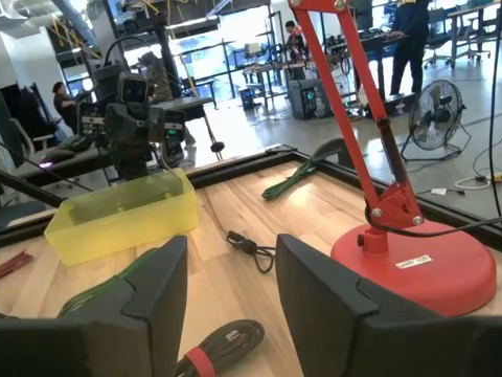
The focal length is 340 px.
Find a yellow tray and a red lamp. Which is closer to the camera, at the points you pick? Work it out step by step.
Yellow tray: at (136, 213), depth: about 54.4 cm
Red lamp: at (436, 270), depth: about 31.2 cm
Compare the depths: 31.2 < 54.4
Closer to the camera: red lamp
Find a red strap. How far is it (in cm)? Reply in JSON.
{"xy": [197, 355], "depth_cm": 28.4}
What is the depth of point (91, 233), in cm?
54.2
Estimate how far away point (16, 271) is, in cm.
58.8
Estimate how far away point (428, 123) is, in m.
2.699
